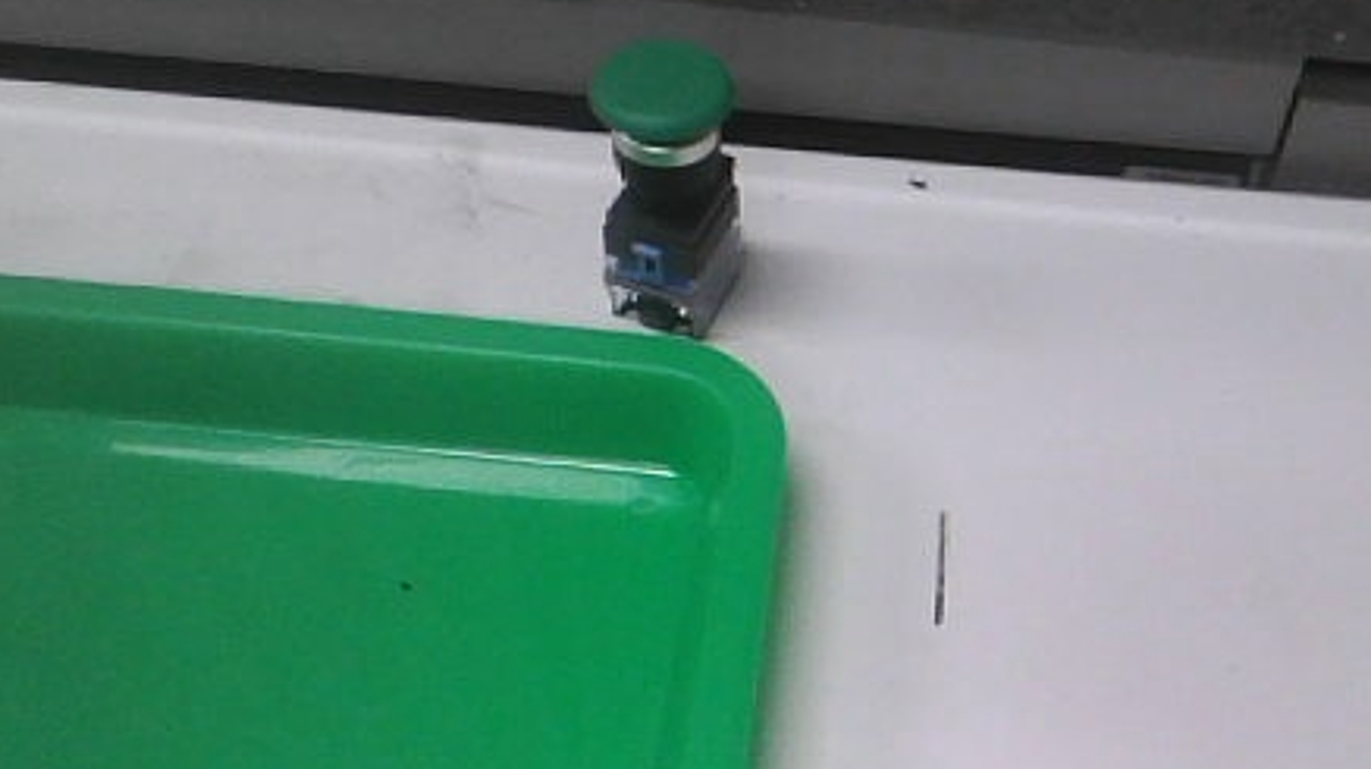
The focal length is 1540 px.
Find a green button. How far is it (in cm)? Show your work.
Location: (660, 89)
Edges: (591, 94), (732, 94)
Size in pixels = 732 - 591 = 141 px
Real size ~ 3.6 cm
Depth = focal length * real size / size in pixels = 1540 * 3.6 / 141 = 39.3 cm
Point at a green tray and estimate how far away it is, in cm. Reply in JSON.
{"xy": [312, 623], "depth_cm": 38.6}
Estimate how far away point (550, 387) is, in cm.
40.9
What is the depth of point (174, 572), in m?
0.392
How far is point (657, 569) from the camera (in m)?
0.403
